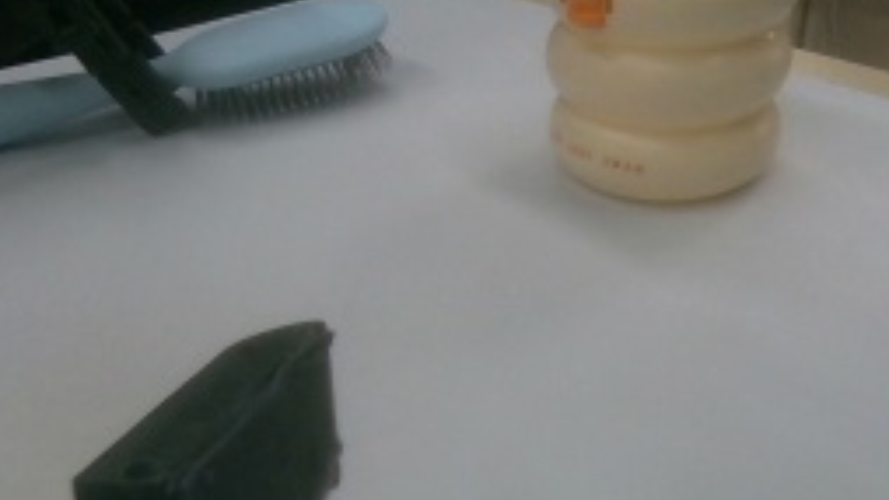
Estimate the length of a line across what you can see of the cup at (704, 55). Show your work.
Real span ≈ 9.7 cm
Edge pixels: (547, 55), (789, 55)
Span in the image = 789 - 547 = 242 px
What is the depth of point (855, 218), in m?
0.313
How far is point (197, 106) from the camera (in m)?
0.427
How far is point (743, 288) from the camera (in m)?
0.276
